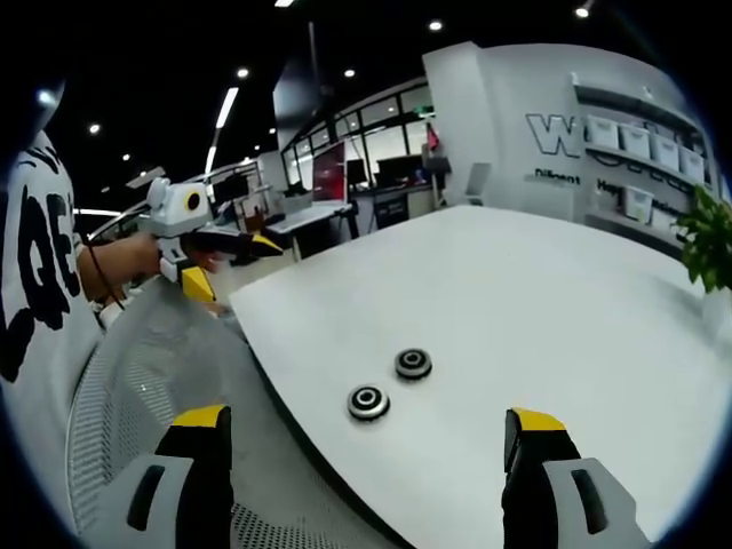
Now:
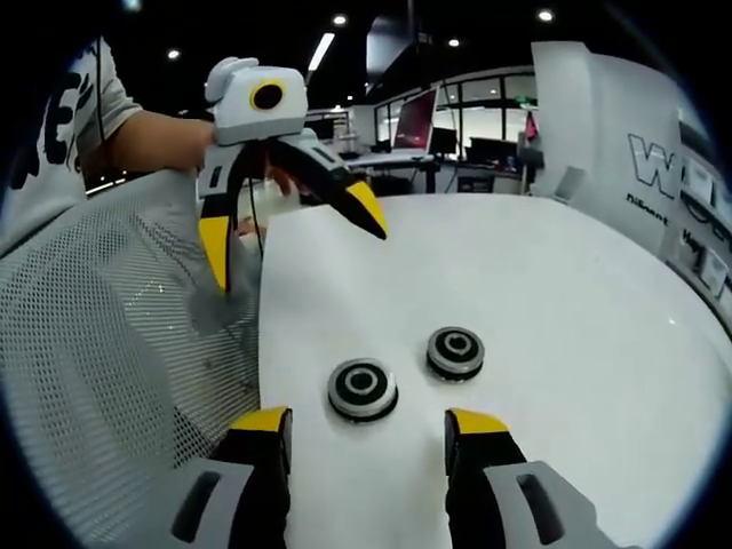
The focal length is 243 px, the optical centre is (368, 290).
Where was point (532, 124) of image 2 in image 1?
[432, 134]
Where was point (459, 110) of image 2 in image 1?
[361, 135]
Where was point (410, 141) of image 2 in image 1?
[328, 192]
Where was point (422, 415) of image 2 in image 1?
[407, 405]
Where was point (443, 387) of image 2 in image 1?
[413, 386]
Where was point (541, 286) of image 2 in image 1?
[462, 297]
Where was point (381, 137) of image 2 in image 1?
[292, 181]
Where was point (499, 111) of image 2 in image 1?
[399, 127]
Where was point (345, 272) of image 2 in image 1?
[318, 332]
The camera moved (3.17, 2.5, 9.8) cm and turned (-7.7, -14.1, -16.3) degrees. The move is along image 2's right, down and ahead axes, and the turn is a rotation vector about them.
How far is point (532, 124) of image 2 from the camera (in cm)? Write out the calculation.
In image 1: (432, 134)
Lens distortion: too large to triangulate
Depth ≈ 154.4 cm
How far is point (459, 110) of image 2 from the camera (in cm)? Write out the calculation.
In image 1: (361, 135)
Lens distortion: too large to triangulate
Depth ≈ 289.1 cm
